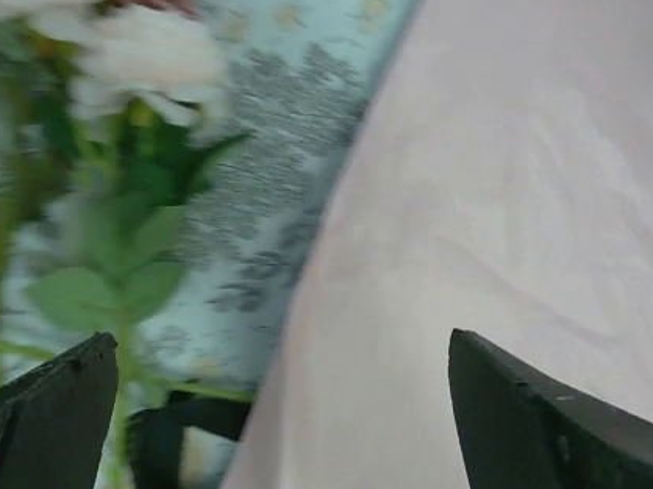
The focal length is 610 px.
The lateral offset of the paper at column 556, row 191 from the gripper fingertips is 15.3 centimetres to the right.
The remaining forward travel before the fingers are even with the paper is 17.1 centimetres.
